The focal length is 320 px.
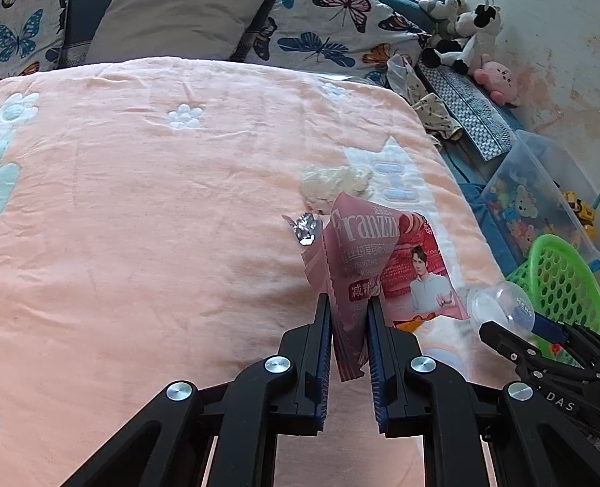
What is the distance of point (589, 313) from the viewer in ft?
1.166

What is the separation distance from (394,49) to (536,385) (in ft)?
3.738

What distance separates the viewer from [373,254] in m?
0.117

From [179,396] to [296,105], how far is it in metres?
0.366

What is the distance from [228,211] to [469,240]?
25.4 cm

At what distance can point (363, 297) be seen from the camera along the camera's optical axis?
0.113 metres

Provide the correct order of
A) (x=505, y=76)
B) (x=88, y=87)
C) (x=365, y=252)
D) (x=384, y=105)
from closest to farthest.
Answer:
(x=365, y=252) → (x=88, y=87) → (x=384, y=105) → (x=505, y=76)

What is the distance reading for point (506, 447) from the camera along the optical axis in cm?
5.1

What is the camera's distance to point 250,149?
31.0 cm

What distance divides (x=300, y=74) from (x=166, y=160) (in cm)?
24.6

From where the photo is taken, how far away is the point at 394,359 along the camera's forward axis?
0.083 meters

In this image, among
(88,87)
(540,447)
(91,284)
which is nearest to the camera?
(540,447)

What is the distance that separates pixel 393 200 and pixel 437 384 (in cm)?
28.0

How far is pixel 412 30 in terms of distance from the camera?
950mm

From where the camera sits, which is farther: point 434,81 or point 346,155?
point 434,81

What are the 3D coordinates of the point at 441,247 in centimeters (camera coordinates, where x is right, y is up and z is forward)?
(14.4, -0.5, 30.5)

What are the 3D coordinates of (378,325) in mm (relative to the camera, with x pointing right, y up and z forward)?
(25, -27, 99)

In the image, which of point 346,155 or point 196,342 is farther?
point 346,155

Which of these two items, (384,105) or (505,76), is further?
(505,76)

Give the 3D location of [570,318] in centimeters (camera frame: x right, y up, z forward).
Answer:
(45.1, -14.0, 38.8)

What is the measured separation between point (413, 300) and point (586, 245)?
28.83 inches

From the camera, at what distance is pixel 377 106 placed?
42.1 centimetres

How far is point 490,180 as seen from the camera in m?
0.827
